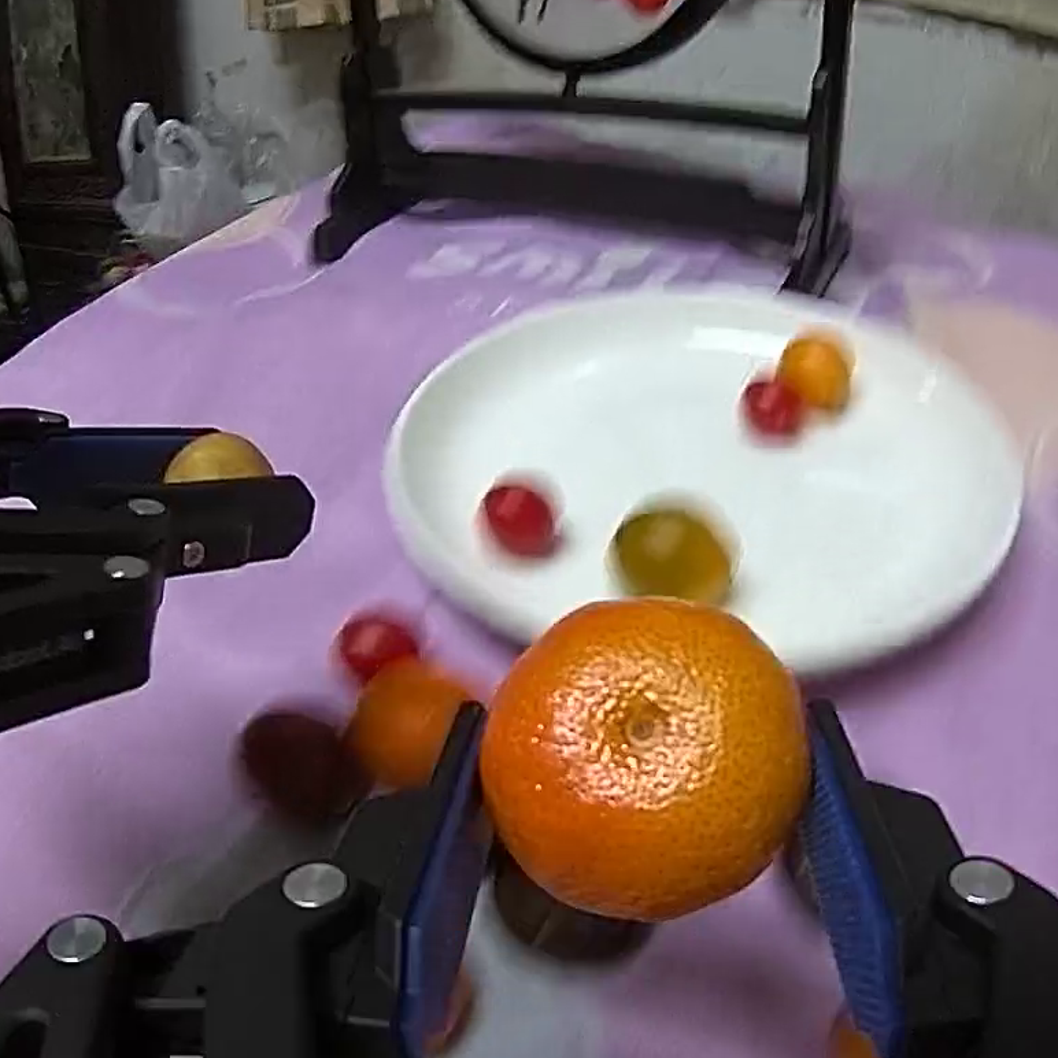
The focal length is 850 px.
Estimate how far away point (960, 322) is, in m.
0.46
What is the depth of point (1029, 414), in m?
0.39
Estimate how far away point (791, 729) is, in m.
0.10
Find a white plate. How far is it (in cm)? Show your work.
Location: (872, 526)
Edges: (390, 439), (1019, 509)
Apparent size = √((1019 - 390)² + (509 - 439)²) = 633 px
Actual size ≈ 25.3 cm
Distance = focal length × actual size / apparent size = 850 × 25.3 / 633 = 34.0 cm
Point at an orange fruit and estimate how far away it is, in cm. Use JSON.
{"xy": [644, 743], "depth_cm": 9.6}
